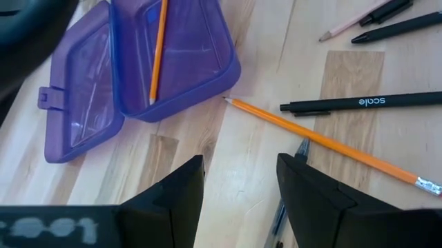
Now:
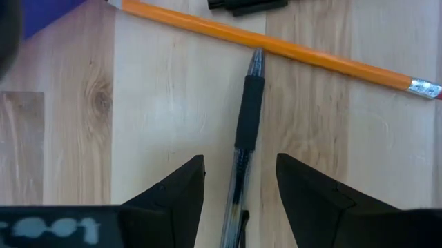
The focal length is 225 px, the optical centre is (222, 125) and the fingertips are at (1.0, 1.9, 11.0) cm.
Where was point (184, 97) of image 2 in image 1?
[255, 158]
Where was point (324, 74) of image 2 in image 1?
[351, 162]
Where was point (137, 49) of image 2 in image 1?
[234, 126]
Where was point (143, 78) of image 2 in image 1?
[234, 142]
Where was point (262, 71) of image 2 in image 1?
[306, 152]
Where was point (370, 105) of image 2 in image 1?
[386, 190]
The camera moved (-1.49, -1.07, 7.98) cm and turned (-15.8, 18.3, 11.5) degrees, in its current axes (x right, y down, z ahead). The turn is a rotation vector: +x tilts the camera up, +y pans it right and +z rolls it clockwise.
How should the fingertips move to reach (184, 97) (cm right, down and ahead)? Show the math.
Same point in image 1: (255, 158)
Lens distortion: small
Corrected for the turn = (255, 158) rotated by (15.8, -18.3, -11.5) degrees = (182, 95)
Shift in x = 182 − 184 = -2 px, too small to triangulate
Depth ≈ 12.9 cm
Right of the camera = (x − centre x) × depth ÷ focal length = (184 − 222) × 12.9 ÷ 225 = -2.2 cm
Down from the camera = (y − centre y) × depth ÷ focal length = (97 − 125) × 12.9 ÷ 225 = -1.6 cm
From the fingertips = (right, down, depth) − fingertips = (-2.2, -1.6, 12.9) − (1.0, 1.9, 11.0) = (-3.2, -3.5, 1.9) cm
Is that point where the fingertips would close? no
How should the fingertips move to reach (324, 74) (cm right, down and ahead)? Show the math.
Same point in image 1: (351, 162)
Lens distortion: small
Corrected for the turn = (351, 162) rotated by (15.8, -18.3, -11.5) degrees = (267, 82)
Shift in x = 267 − 324 = -57 px
Pixels from centre = 267 − 222 = 45 px
Depth = (focal length × move right − pixels from centre × move ahead) ÷ shift = (225 × (-1.49) − 45 × 7.98) ÷ (-57) = (-335.25 − 359.1) ÷ (-57) = -694.35 ÷ (-57) = 12.2 cm
Right of the camera ≈ 5.6 cm
Down from the camera ≈ -2.9 cm
From the fingertips = (right, down, depth) − fingertips = (5.6, -2.9, 12.2) − (1.0, 1.9, 11.0) = (4.6, -4.8, 1.2) cm
Is that point where the fingertips would close? no
